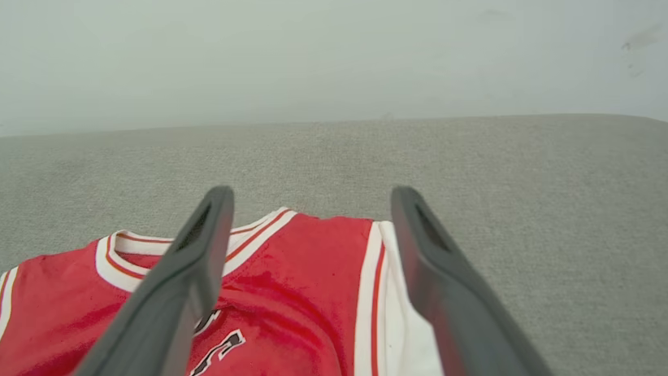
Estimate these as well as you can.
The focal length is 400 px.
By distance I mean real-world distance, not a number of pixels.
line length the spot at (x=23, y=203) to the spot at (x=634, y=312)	52.6 cm
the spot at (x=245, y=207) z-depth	35.0 cm
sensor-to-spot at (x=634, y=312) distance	25.6 cm
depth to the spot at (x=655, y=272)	27.8 cm
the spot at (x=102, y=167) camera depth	42.9 cm
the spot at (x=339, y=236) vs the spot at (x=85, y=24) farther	The spot at (x=85, y=24)
